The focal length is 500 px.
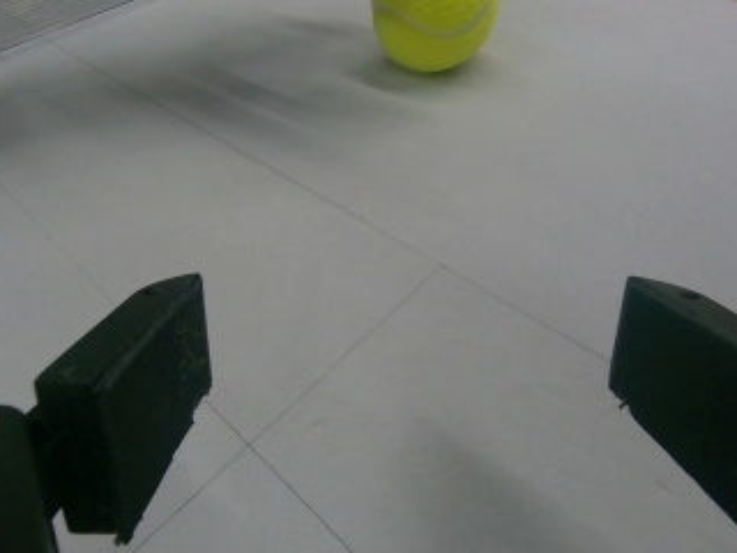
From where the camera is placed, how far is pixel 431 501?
136mm

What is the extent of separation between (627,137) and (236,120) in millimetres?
198

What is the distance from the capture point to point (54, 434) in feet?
0.206

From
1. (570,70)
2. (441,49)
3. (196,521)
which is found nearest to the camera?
(196,521)

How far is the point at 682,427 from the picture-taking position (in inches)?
3.28

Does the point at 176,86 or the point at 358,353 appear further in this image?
the point at 176,86

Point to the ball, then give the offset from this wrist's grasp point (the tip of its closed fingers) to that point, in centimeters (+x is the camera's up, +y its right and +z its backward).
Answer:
[434, 31], offset (13.0, 2.5, -13.9)

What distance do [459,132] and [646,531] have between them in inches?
7.24

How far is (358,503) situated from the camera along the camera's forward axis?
0.447 feet

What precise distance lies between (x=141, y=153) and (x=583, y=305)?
0.221m

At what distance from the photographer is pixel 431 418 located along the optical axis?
151 millimetres

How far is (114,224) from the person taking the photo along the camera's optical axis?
0.725 feet

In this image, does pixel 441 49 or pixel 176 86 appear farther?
pixel 176 86

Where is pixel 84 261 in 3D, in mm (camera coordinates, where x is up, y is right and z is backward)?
(6, -119, -207)

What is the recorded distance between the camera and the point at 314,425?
15.2cm

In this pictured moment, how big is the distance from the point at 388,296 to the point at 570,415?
2.83 inches

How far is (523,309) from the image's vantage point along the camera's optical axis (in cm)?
17.5

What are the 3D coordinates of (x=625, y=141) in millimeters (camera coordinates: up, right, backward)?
(63, 120, -235)
